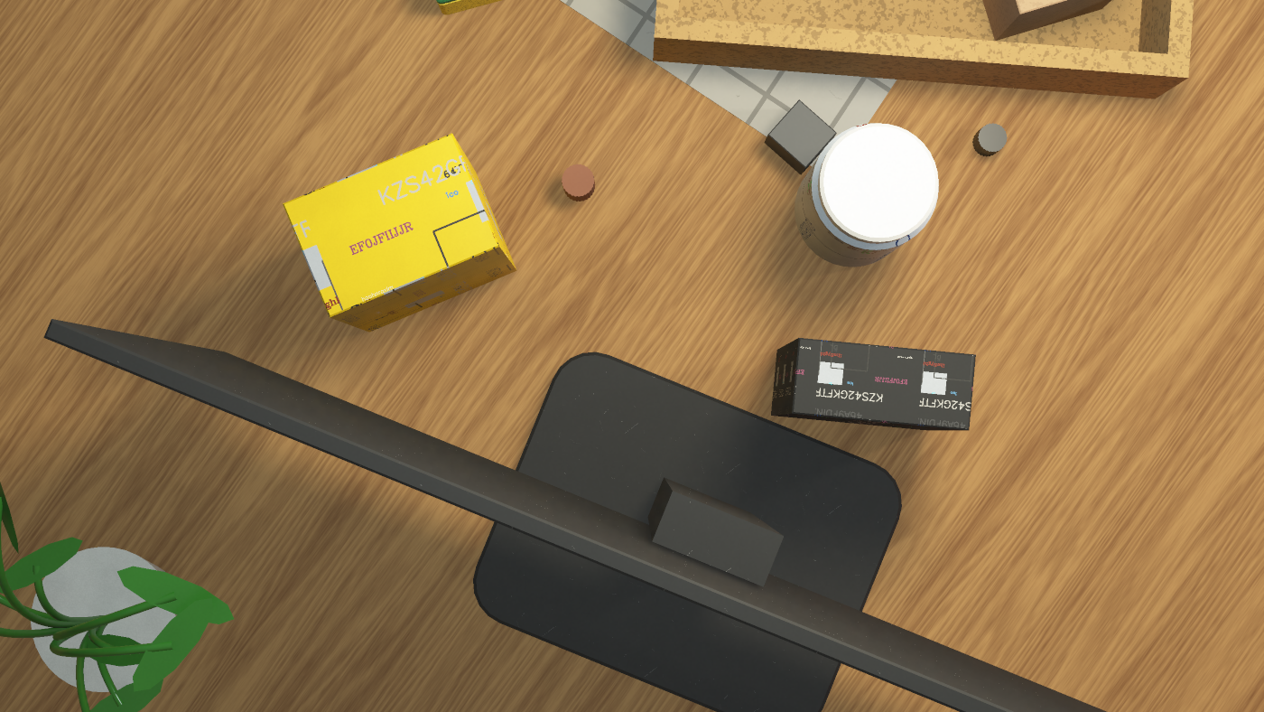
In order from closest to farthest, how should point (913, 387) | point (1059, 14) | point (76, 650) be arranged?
point (76, 650) < point (913, 387) < point (1059, 14)

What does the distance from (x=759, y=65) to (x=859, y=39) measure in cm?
8.2

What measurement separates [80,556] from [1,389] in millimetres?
136

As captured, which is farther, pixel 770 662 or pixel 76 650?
pixel 770 662

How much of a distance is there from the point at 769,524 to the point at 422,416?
0.706ft

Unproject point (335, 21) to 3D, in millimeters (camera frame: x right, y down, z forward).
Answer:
(-177, -200, 1245)

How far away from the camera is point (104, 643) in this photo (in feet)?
3.561

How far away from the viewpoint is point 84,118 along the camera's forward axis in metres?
1.243

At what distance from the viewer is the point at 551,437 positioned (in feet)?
4.023

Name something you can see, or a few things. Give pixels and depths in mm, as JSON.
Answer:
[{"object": "box", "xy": [873, 385], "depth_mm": 1073}]

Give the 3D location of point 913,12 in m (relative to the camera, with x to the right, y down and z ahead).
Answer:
(0.167, -0.204, 1.241)

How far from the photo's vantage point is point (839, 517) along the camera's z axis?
1.225m

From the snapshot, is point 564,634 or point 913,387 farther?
point 564,634

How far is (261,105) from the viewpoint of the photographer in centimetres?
124.3

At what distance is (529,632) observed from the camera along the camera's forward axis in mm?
1223

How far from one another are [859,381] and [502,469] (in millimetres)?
195

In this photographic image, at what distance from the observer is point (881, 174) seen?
3.598ft

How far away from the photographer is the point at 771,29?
3.833 ft
